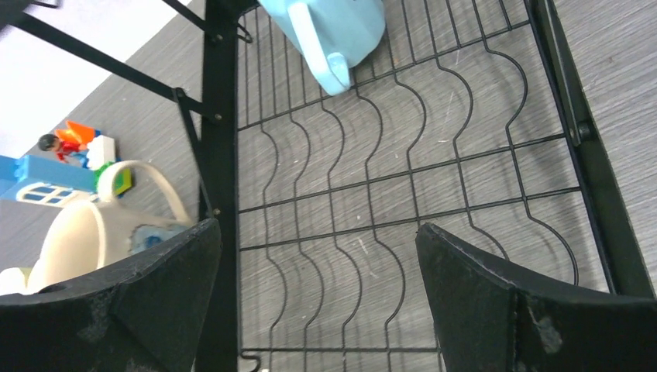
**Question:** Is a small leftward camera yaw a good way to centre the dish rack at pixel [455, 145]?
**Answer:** No

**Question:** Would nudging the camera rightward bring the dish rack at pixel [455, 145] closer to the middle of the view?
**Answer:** Yes

